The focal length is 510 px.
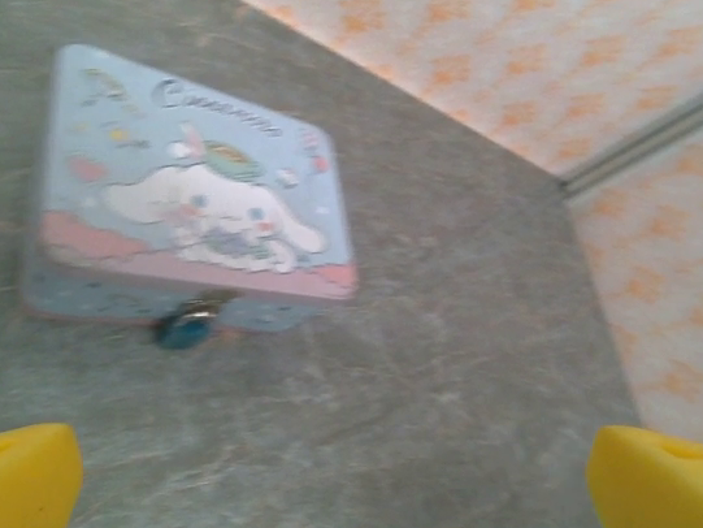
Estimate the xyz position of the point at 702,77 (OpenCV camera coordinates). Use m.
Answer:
(0.469, -0.250, 0.700)

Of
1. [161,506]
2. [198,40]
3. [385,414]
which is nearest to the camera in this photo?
[161,506]

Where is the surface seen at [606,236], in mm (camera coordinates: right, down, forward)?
(400, -44, 820)

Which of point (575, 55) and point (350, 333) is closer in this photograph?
point (350, 333)

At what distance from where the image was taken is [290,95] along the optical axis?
475 mm

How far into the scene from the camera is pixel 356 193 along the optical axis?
475mm

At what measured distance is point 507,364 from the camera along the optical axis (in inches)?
20.20

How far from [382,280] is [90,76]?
275mm

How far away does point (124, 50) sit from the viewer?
371mm

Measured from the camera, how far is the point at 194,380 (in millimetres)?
301

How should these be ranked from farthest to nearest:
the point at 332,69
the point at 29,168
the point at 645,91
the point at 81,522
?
the point at 645,91 → the point at 332,69 → the point at 29,168 → the point at 81,522

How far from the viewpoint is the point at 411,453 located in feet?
1.267

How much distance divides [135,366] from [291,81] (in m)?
0.316

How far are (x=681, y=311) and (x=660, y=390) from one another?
11.2cm

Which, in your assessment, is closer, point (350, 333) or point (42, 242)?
point (42, 242)

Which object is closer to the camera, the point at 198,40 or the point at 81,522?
the point at 81,522

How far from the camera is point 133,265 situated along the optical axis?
22.7 cm

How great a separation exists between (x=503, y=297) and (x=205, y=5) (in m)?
0.415

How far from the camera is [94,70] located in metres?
0.255

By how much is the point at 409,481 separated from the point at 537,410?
0.199 m

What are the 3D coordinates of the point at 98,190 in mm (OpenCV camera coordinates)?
(-118, -34, 230)

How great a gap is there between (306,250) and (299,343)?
0.091m

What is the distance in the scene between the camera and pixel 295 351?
1.170ft
